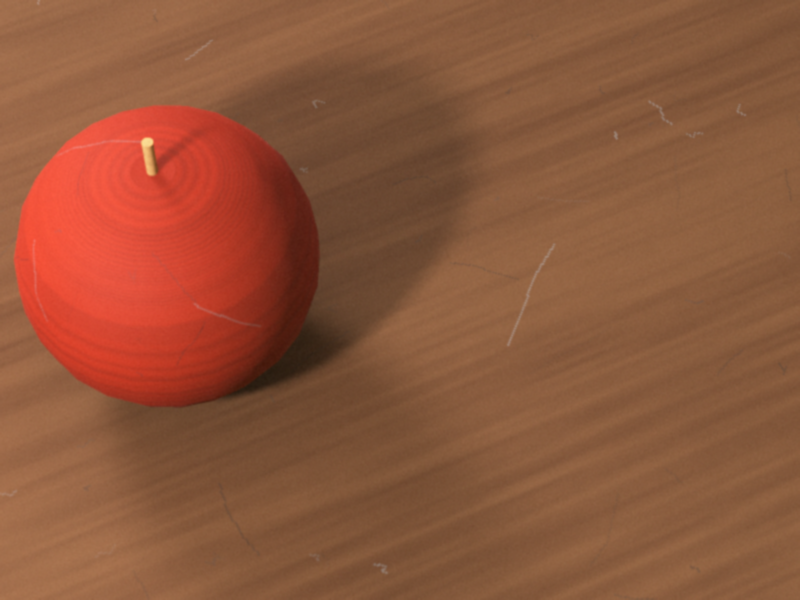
[request] camera to pixel (x=290, y=261) distance pls
(Unit: centimetres)
[reply] Close to 54.3 cm.
[request] From where this photo was taken, how far away is pixel (x=132, y=314)? (Unit: centimetres)
[reply] 53.0 cm.
[request] How far do you reckon pixel (x=154, y=280) is from pixel (x=548, y=559)? (Unit: centimetres)
[reply] It comes to 10.9 cm.
[request] What distance separates pixel (x=548, y=559) from the camera? (Unit: centimetres)
[reply] The depth is 55.1 cm.
[request] What's the depth to pixel (x=154, y=280)? (Unit: centimetres)
[reply] 52.8 cm.
[request] Is pixel (x=133, y=196) or pixel (x=668, y=62) the nearer one?
[reply] Pixel (x=133, y=196), I think.
[request] How far into the scene is pixel (x=744, y=425), counting from the camera? (Unit: centimetres)
[reply] 56.9 cm from the camera.
[request] Give me the direct distance from pixel (x=744, y=425) to pixel (x=133, y=196). (Unit: centimetres)
[reply] It comes to 15.2 cm.
